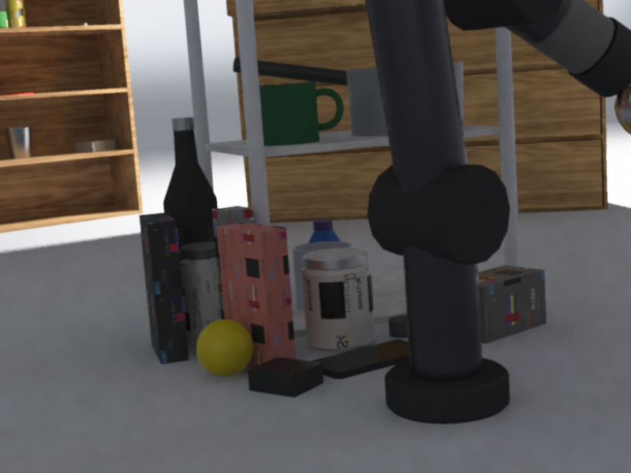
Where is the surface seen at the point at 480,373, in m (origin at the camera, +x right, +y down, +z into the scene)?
(0.166, 0.138, 0.994)

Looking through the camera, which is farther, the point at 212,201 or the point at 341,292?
the point at 212,201

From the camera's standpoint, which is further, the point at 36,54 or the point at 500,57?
the point at 36,54

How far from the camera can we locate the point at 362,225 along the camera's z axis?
7.543ft

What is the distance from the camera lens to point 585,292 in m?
1.469

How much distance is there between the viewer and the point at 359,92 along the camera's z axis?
4.580 ft

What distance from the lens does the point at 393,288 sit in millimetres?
1539

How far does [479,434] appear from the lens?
922 mm

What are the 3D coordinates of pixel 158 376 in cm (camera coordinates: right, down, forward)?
(-18.9, 16.9, 118.8)

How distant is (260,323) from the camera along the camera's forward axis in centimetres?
117.0

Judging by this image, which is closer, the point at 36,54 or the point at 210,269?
the point at 210,269

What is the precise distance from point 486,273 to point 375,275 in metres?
0.378

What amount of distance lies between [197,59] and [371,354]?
22.38 inches

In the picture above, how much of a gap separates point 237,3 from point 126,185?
1728mm

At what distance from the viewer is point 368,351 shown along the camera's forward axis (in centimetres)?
119.9

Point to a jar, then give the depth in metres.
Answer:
[199,288], 1.294 metres

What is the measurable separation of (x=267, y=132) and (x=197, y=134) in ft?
0.711

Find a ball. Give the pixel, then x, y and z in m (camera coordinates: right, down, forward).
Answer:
[224,348], at (-0.105, 0.128, 1.135)

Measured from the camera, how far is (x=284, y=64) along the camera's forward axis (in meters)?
1.452
